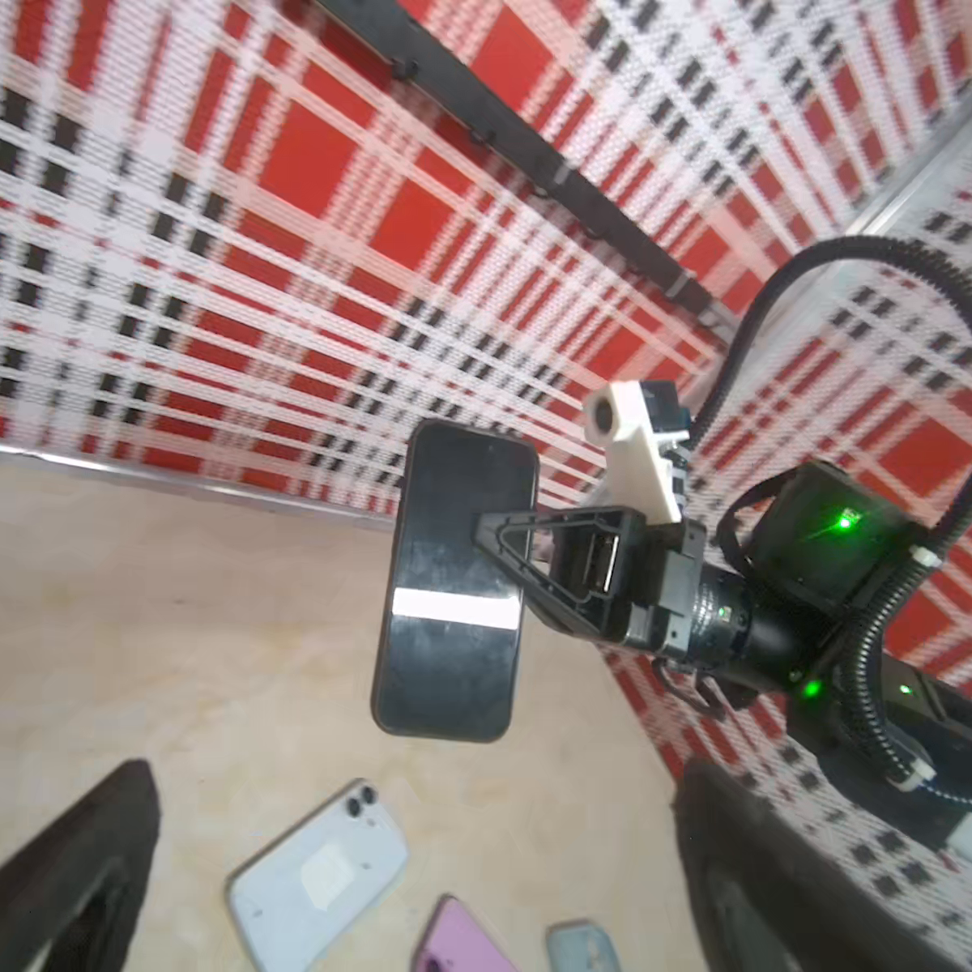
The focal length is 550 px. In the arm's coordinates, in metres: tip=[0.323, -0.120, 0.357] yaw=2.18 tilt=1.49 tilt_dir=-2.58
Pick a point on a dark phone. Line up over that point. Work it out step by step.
Dark phone: at (445, 673)
Where the gripper would land: below the picture
Error right in the picture ≈ 0.079 m
Error up in the picture ≈ 0.130 m
Picture right, in the arm's axes = (cos(yaw), sin(yaw)) = (cos(2.18), sin(2.18)) = (-0.572, 0.820)
Picture up, in the arm's axes = (-sin(yaw), cos(yaw)) = (-0.820, -0.572)
Move = error right × picture right + error up × picture up = 0.079 × (-0.572, 0.820) + 0.130 × (-0.820, -0.572) = (-0.152, -0.010) m
Goal = tip + move = (0.323, -0.120) + (-0.152, -0.010) = (0.171, -0.130) m
Distance to move = √((-0.152)² + (-0.010)²) = 0.152 m
Lined up before moving (within 0.02 m)? 0.152 ≥ 0.02, so no
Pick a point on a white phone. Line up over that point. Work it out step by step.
White phone: at (316, 879)
Where the gripper would land: below the picture
Error right in the picture ≈ 0.119 m
Error up in the picture ≈ 0.146 m
Picture right, in the arm's axes = (cos(yaw), sin(yaw)) = (cos(2.18), sin(2.18)) = (-0.572, 0.820)
Picture up, in the arm's axes = (-sin(yaw), cos(yaw)) = (-0.820, -0.572)
Move = error right × picture right + error up × picture up = 0.119 × (-0.572, 0.820) + 0.146 × (-0.820, -0.572) = (-0.188, 0.014) m
Goal = tip + move = (0.323, -0.120) + (-0.188, 0.014) = (0.135, -0.106) m
Distance to move = √((-0.188)² + 0.014²) = 0.189 m
Lined up before moving (within 0.02 m)? 0.189 ≥ 0.02, so no
